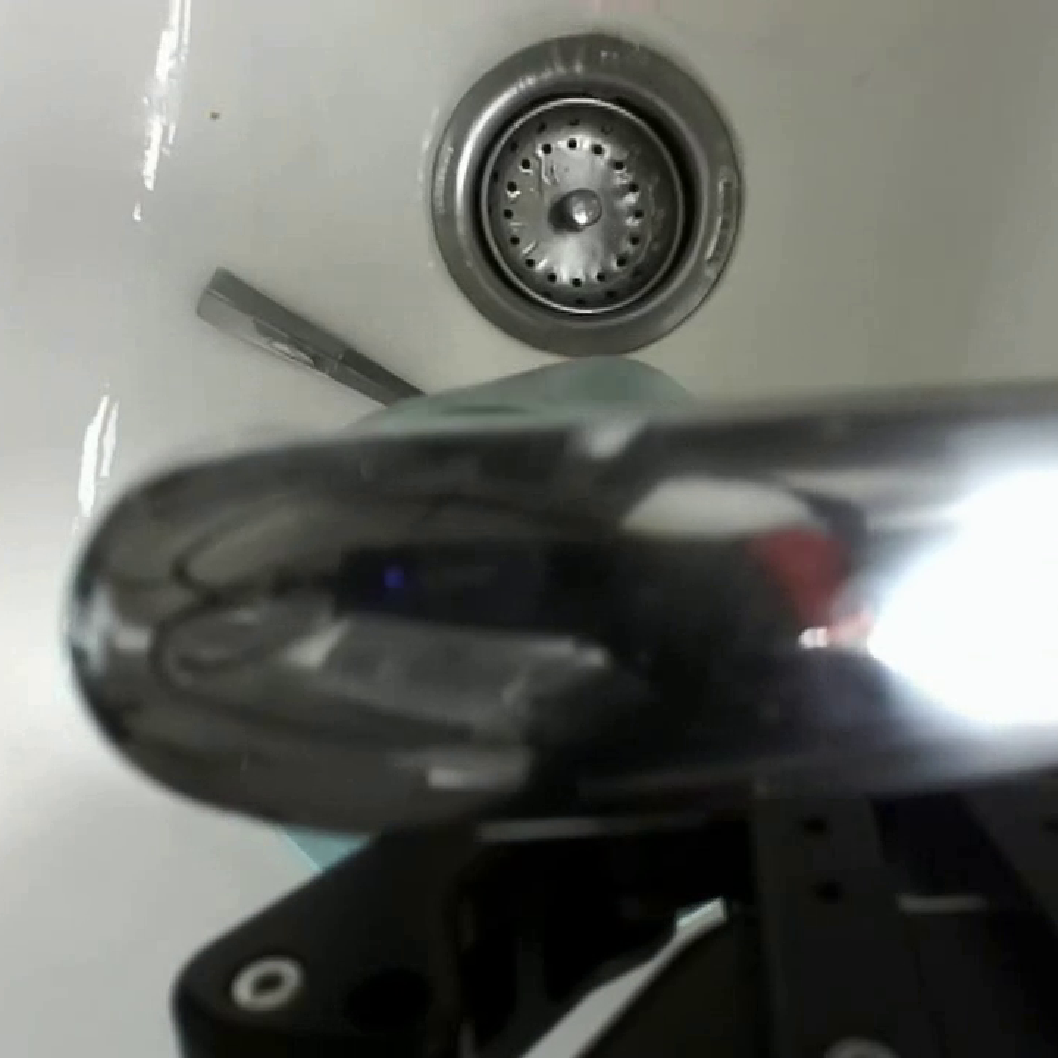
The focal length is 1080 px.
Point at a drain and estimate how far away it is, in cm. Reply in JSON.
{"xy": [588, 181], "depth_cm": 41.6}
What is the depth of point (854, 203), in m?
0.405
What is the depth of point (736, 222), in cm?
41.1
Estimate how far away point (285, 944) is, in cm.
8.9
